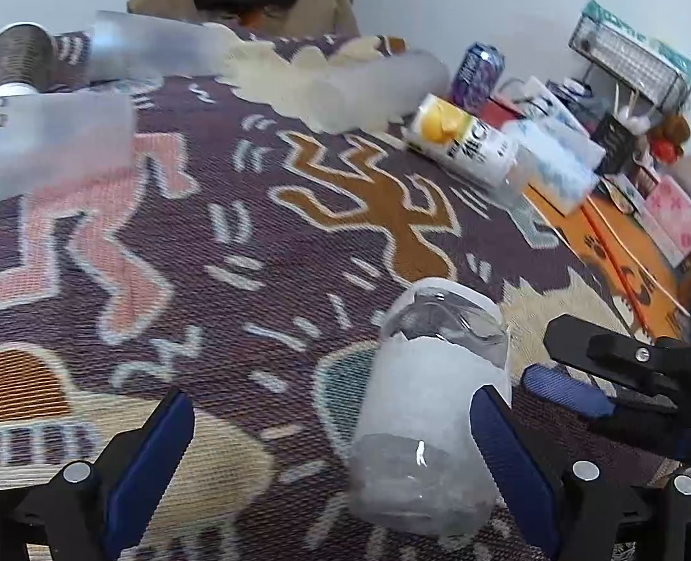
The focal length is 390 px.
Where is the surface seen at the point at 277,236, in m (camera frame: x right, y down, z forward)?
(-0.044, -0.029, 0.254)

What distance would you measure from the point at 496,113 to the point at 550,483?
0.691m

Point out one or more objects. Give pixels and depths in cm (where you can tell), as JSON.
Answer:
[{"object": "cup", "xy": [430, 411]}, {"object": "frosted container", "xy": [30, 152], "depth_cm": 18.5}, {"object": "patterned rug", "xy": [216, 261], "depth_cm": 22.4}]

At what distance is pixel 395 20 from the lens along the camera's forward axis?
4.381ft

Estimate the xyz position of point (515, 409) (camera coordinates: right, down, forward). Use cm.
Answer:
(10.8, 8.1, 22.4)

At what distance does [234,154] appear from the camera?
299 mm

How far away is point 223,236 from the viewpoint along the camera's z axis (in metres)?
0.239

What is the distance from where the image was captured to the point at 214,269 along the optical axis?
8.62 inches

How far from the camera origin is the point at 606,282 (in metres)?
0.386

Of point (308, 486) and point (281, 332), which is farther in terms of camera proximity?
point (281, 332)

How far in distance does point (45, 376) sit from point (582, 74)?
3.766 ft

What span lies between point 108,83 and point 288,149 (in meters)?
0.221

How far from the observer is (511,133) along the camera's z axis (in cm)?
45.1

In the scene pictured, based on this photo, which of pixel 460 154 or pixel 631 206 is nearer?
pixel 460 154

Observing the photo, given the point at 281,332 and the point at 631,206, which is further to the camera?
the point at 631,206

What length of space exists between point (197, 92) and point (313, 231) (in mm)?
225

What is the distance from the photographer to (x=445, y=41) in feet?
3.807

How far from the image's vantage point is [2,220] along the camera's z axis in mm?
187
